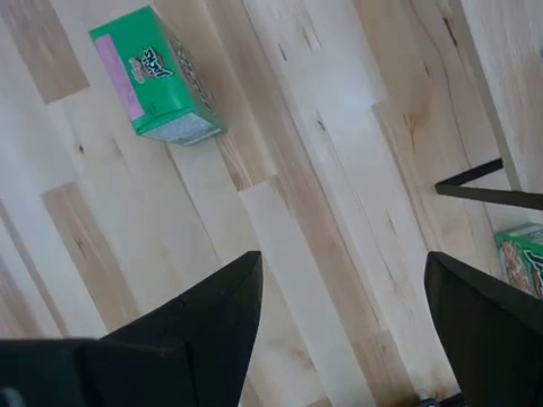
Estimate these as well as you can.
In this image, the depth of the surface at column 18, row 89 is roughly 36.9 centimeters.
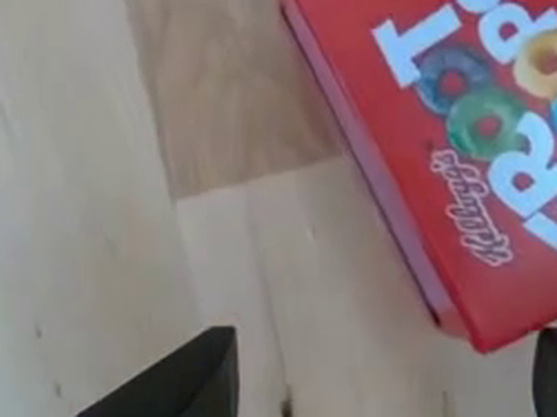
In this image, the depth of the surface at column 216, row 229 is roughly 15.2 centimeters.
